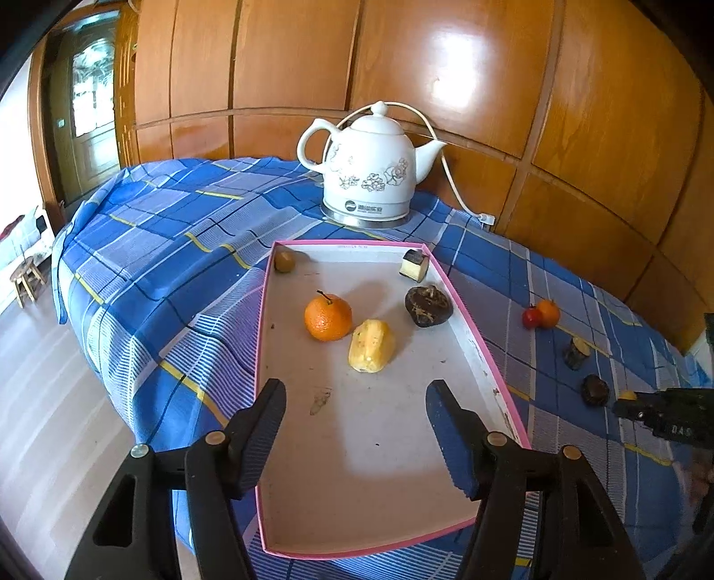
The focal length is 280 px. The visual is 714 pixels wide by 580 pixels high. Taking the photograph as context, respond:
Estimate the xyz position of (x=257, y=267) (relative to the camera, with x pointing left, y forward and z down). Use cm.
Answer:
(11.4, 30.5, -5.1)

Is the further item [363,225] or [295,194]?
[295,194]

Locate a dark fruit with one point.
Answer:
(596,389)

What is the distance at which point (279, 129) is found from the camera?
1.887ft

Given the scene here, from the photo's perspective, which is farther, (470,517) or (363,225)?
(363,225)

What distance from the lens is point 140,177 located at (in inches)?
20.60

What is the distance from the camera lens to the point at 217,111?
588mm

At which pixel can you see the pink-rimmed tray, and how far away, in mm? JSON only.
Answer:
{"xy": [263, 312], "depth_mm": 231}

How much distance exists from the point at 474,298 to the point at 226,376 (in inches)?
11.30

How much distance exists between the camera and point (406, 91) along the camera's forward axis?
0.407 meters

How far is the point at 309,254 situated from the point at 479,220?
1.194 ft

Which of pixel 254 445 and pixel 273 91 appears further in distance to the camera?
pixel 273 91

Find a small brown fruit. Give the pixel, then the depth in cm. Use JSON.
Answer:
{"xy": [284, 261], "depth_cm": 29.2}

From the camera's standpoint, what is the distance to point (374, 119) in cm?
33.9

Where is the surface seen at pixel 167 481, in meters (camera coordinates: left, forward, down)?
(0.058, 0.057, 0.052)

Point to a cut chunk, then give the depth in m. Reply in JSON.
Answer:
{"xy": [415, 266], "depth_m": 0.302}

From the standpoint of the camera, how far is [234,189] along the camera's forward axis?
0.491m

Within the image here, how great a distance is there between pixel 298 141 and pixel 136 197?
0.440 meters

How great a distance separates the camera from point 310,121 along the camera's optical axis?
0.534 m

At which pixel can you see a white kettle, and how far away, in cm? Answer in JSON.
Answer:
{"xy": [368, 179], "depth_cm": 35.9}

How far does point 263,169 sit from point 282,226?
0.333m

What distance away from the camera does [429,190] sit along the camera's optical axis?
53.0 cm
